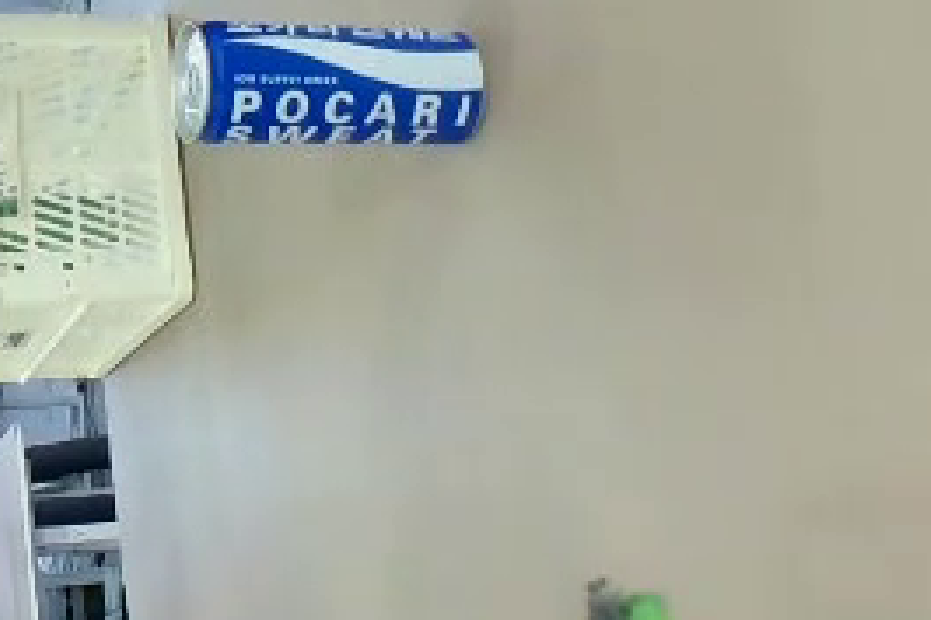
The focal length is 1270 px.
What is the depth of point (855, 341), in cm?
36.2
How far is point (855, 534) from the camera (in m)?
0.362
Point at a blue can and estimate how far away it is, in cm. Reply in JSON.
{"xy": [334, 89], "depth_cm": 51.4}
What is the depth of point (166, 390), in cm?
109.0
